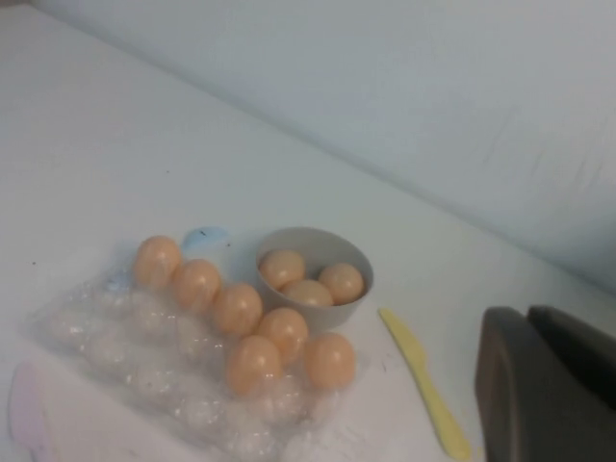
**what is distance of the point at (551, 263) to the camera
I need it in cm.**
Depth: 73.4 cm.

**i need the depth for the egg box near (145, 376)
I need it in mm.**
469 mm.

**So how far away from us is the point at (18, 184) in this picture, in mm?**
The point at (18, 184) sits about 647 mm away.

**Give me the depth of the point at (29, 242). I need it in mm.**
Roughly 576 mm.

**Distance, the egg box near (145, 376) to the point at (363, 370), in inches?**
7.4 in

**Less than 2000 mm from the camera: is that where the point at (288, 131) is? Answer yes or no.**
yes

